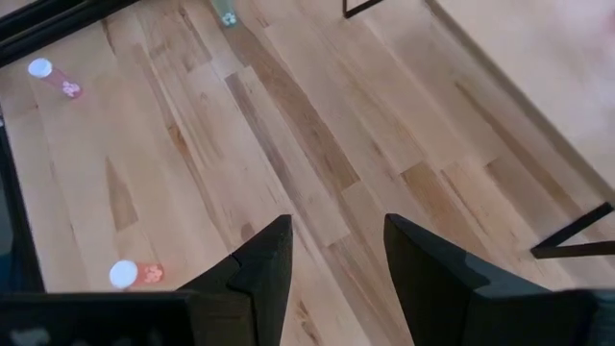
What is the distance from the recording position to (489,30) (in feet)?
0.870

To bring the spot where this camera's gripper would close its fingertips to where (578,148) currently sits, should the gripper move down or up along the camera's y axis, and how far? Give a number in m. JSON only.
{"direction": "up", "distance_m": 0.036}

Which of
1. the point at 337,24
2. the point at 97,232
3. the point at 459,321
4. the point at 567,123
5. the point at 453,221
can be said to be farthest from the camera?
the point at 337,24

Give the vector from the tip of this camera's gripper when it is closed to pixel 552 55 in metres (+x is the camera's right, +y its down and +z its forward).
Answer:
(0.186, -0.115, 0.144)

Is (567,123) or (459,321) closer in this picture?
(459,321)

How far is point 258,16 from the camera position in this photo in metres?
0.477

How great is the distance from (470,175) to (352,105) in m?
0.173

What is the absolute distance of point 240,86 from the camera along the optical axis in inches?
17.36

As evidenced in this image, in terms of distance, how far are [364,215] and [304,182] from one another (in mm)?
85

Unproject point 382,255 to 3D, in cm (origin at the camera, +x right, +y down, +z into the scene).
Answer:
(8.0, 9.5, 35.8)

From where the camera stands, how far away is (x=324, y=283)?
353 mm

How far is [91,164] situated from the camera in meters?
0.422

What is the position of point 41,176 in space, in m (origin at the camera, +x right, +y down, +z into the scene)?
(-0.374, 0.005, 0.422)

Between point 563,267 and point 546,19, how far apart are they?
0.260 metres

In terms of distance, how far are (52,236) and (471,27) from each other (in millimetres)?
532

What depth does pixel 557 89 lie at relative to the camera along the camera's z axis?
0.243 m

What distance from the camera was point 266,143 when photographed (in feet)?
1.350

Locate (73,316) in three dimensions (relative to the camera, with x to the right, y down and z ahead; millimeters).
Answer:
(-27, 16, 35)

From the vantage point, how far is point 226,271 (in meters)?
0.066

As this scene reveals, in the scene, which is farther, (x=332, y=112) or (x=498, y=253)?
(x=332, y=112)

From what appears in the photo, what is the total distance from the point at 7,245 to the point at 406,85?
563 mm

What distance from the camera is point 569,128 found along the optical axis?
0.764ft

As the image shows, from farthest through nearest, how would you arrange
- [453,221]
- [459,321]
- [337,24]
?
[337,24], [453,221], [459,321]

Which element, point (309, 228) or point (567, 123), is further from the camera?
point (309, 228)

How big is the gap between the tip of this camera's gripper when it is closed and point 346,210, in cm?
27.0

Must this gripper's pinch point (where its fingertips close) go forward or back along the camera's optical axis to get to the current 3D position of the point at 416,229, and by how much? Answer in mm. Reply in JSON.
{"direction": "back", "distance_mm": 19}

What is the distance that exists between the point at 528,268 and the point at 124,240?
0.479 m
